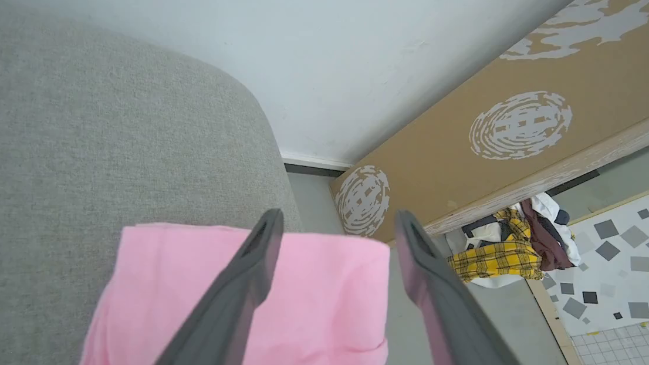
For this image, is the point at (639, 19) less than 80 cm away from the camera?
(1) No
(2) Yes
(2)
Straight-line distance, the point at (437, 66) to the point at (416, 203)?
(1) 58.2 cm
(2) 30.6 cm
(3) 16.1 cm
(2)
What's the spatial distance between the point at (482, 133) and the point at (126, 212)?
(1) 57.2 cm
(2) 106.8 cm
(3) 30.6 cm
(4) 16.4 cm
(1)
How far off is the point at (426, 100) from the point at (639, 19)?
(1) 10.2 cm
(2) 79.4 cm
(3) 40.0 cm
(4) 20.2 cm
(3)
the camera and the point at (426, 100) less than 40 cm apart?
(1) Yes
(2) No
(2)
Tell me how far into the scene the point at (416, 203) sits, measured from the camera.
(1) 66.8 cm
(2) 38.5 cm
(1)
